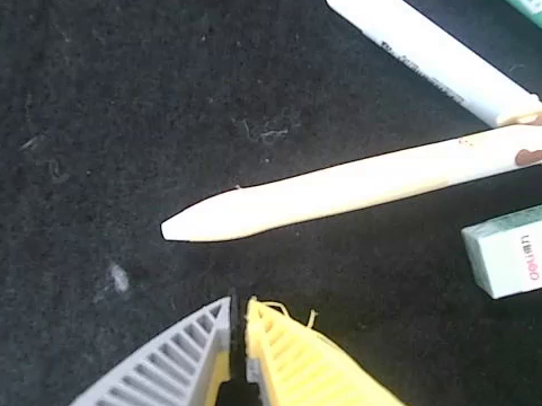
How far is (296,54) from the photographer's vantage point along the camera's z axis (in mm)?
161

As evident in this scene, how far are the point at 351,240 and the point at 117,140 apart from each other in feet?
0.266

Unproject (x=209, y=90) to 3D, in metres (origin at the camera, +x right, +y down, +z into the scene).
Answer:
(-0.020, -0.035, 0.161)

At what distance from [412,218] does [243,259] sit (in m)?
0.055

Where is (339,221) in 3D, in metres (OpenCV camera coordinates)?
(0.021, 0.006, 0.160)

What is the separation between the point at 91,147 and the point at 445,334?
0.415ft

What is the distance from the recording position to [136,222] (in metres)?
0.163

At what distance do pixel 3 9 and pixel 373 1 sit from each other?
117 millimetres

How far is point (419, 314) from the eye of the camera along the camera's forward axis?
159 millimetres

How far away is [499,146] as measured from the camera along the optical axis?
0.143 m

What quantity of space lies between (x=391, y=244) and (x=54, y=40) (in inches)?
4.95

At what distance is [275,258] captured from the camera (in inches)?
6.28

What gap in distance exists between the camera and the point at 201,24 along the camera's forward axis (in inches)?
6.36

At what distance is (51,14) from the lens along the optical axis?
0.541 feet

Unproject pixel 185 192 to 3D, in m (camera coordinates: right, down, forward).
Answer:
(-0.027, -0.003, 0.163)

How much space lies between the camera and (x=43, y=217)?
164mm

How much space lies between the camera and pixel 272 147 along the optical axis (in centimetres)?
16.2
